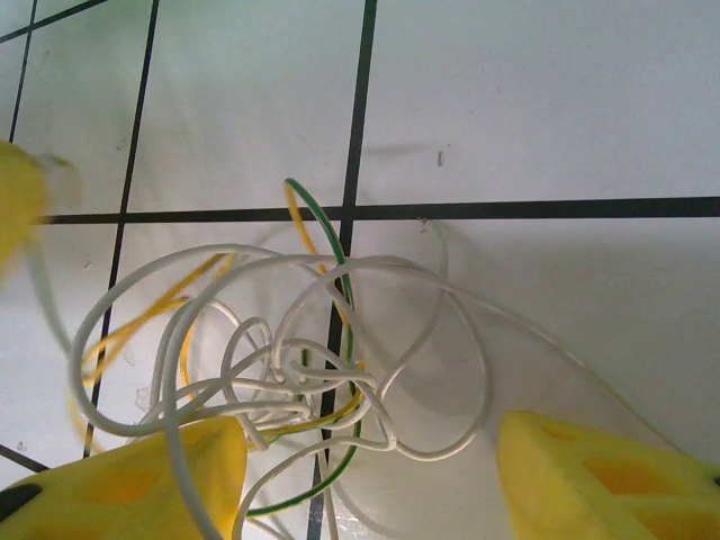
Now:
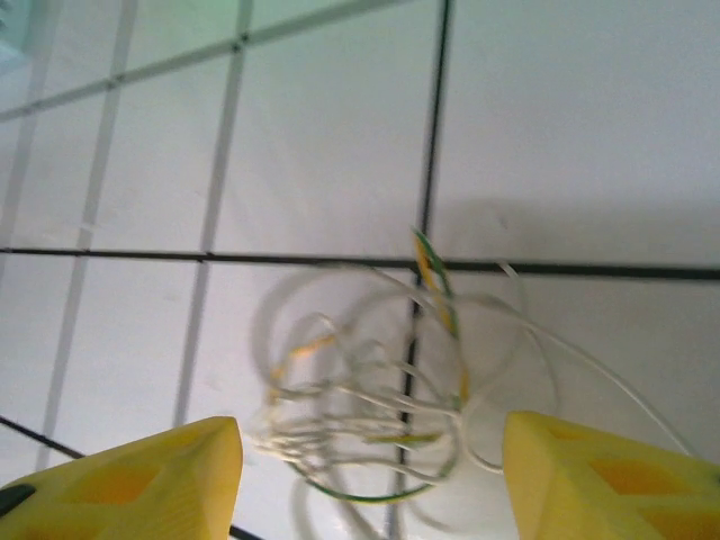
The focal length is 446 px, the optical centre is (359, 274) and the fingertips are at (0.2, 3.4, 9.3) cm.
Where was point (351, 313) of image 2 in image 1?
[262, 286]
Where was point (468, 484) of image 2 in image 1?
[388, 474]
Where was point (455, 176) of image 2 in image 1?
[384, 118]
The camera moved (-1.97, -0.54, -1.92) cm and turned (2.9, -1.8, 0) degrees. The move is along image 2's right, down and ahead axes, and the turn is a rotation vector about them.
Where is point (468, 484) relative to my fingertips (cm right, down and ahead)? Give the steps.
In image 1: (388, 474)
Lens distortion: small
With the camera's turn undone = (388, 474) rotated by (-2.9, 1.8, 0) degrees = (403, 502)
Parallax in x = 403 - 468 = -65 px
Pixels from centre = 403 - 359 = 44 px
Depth = (focal length · move right - pixels from centre · move ahead) / parallax = (446 · (-1.97) - 44 · (-1.92)) / (-65) = (-878.62 - (-84.48)) / (-65) = -794.14 / (-65) = 12.2 cm
Right of the camera = (x - centre x) · depth / focal length = (468 - 359) · 12.2 / 446 = 3.0 cm
Down from the camera = (y - centre y) · depth / focal length = (484 - 274) · 12.2 / 446 = 5.7 cm
Offset = (right, down, depth) - fingertips = (3.0, 5.7, 12.2) - (0.2, 3.4, 9.3) = (2.8, 2.3, 2.9) cm
Between the fingers? no
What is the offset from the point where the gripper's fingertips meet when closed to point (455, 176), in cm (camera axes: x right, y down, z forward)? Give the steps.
In image 1: (384, 118)
Lens distortion: small
With the camera's turn undone = (384, 118) rotated by (-2.9, 1.8, 0) degrees = (398, 143)
Parallax in x = 398 - 455 = -57 px
Pixels from centre = 398 - 359 = 39 px
Depth = (focal length · move right - pixels from centre · move ahead) / parallax = (446 · (-1.97) - 39 · (-1.92)) / (-57) = (-878.62 - (-74.88)) / (-57) = -803.74 / (-57) = 14.1 cm
Right of the camera = (x - centre x) · depth / focal length = (455 - 359) · 14.1 / 446 = 3.0 cm
Down from the camera = (y - centre y) · depth / focal length = (176 - 274) · 14.1 / 446 = -3.1 cm
Offset = (right, down, depth) - fingertips = (3.0, -3.1, 14.1) - (0.2, 3.4, 9.3) = (2.8, -6.5, 4.8) cm
Between the fingers? no
